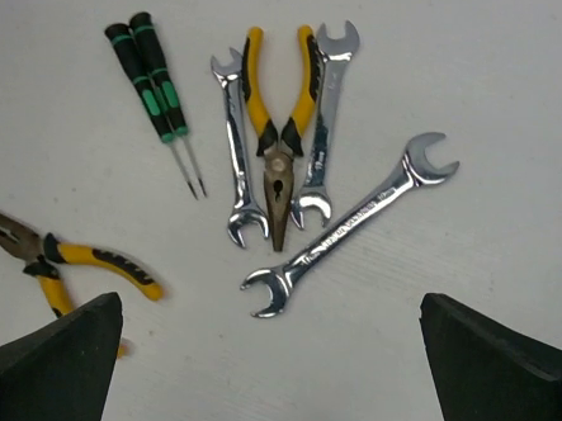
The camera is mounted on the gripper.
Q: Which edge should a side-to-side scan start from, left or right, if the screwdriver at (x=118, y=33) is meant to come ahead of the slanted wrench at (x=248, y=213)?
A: left
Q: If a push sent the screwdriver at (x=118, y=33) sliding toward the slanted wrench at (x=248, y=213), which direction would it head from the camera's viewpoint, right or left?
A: right
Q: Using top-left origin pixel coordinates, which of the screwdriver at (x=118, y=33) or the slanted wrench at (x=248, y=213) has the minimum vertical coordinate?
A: the screwdriver
